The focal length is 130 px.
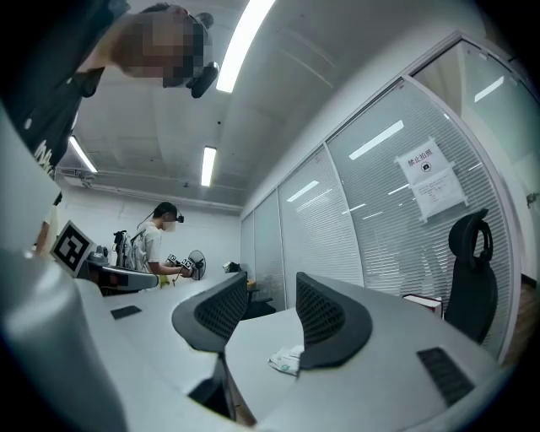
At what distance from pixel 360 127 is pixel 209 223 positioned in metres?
4.062

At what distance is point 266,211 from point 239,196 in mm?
1990

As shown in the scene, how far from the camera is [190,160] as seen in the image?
3066mm

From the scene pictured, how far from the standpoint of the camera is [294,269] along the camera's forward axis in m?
1.574

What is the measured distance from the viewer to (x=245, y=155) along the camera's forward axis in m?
3.071

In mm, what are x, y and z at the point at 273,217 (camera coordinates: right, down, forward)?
(58, 85, 2211)

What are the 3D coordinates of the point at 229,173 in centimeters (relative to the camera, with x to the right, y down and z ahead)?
(-123.4, -116.4, 363.7)

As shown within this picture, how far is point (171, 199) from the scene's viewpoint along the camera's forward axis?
307.8cm

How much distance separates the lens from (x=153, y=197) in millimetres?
2859

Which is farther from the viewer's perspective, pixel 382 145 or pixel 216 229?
pixel 216 229

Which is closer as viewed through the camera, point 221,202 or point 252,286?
point 252,286

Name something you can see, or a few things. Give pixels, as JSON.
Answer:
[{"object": "pack", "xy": [287, 360]}]

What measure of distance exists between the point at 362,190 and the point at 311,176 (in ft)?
2.228

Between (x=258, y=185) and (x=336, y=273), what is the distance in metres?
2.498

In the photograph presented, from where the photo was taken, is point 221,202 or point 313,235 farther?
point 221,202

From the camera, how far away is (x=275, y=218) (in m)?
2.154

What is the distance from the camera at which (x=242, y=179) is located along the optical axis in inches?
153.57

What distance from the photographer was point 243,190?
3.679 meters
